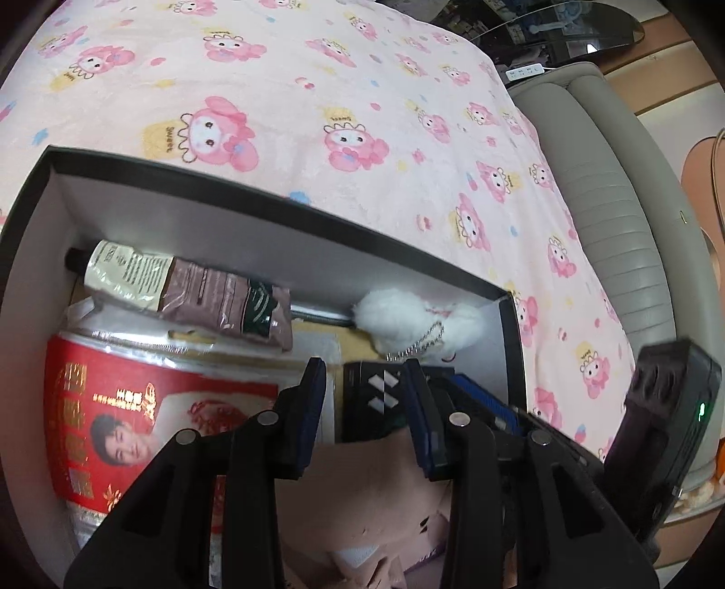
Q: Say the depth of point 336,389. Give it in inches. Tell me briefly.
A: Point 336,389 is at a depth of 6.7in.
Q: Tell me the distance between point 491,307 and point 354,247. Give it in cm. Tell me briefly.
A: Taking depth into account, point 491,307 and point 354,247 are 13.4cm apart.
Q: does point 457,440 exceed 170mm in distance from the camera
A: no
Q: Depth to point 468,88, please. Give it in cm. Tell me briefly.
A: The distance between the lens and point 468,88 is 50.3cm.
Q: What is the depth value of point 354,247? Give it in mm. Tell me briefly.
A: Looking through the camera, point 354,247 is about 135mm away.
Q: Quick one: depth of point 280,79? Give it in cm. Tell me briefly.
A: Seen from the camera, point 280,79 lies at a depth of 23.1cm.
